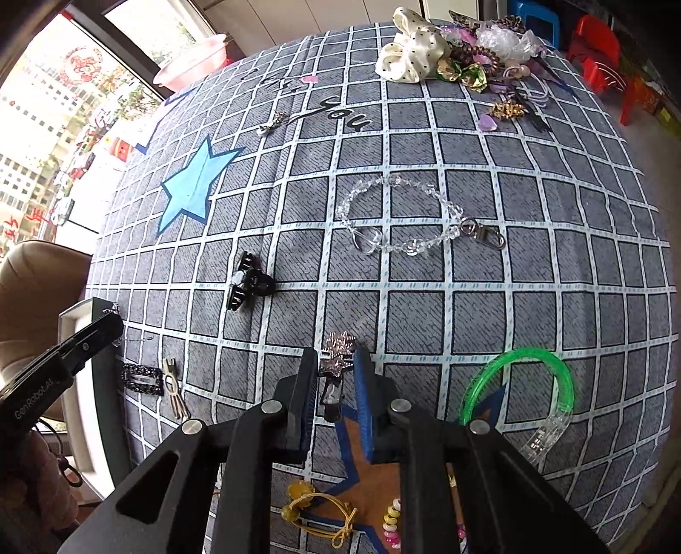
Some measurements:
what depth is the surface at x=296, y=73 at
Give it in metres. 0.237 metres
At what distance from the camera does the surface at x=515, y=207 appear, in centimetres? 14.2 centimetres
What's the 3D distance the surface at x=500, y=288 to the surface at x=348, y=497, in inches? 6.5 inches
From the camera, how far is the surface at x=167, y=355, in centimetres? 20.1 centimetres
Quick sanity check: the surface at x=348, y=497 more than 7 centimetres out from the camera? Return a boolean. True
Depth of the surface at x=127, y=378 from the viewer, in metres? 0.214 metres
